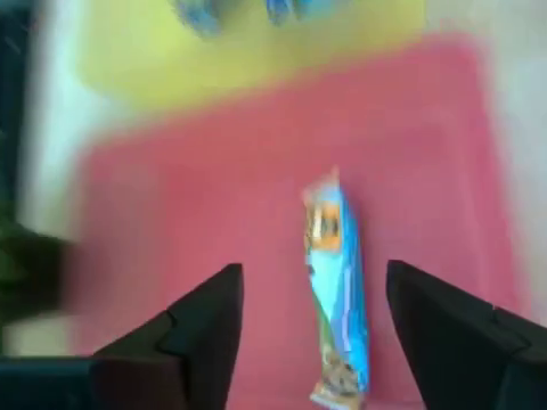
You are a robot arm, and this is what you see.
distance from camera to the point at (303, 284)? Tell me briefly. 23.4 cm or so.
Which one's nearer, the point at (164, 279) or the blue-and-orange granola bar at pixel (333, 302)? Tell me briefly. That's the blue-and-orange granola bar at pixel (333, 302).
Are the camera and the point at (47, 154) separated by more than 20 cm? Yes.
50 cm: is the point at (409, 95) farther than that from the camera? No.
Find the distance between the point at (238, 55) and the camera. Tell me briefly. Maybe 28.4 cm.
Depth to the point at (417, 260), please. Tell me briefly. Roughly 20.4 cm from the viewpoint.
